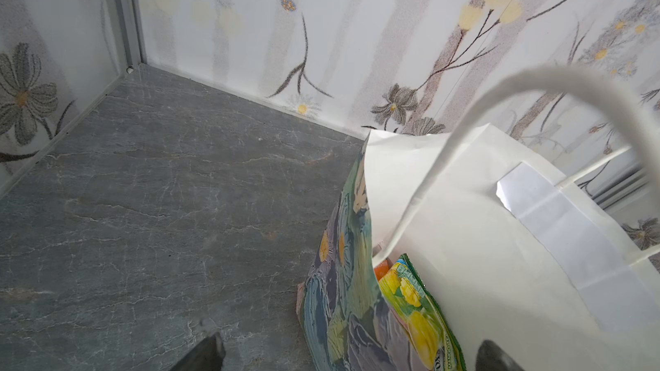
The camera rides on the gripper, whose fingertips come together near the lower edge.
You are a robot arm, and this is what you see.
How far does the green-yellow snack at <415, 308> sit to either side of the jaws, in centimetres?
7.4 cm right
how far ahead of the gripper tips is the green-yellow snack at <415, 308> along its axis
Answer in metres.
0.151 m
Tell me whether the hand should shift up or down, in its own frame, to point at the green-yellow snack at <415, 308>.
down
